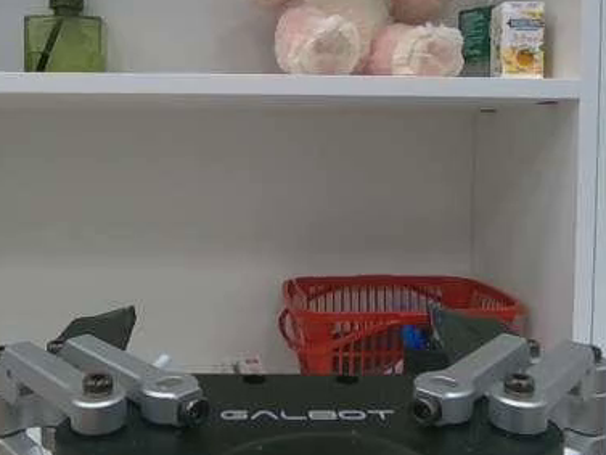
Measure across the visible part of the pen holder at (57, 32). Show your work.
Real size ≈ 9.0 cm
Edge pixels: (24, 32), (102, 32)
Size in the image = 102 − 24 = 78 px
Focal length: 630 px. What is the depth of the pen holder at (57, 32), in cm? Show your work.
Depth = focal length × real size ÷ size in the image = 630 × 9.0 ÷ 78 = 72.7 cm
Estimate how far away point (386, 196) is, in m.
0.811
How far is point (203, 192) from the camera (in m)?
0.795
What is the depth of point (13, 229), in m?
0.784
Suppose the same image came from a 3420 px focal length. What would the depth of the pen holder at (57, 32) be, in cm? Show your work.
Depth = focal length × real size ÷ size in the image = 3420 × 9.0 ÷ 78 = 394.6 cm
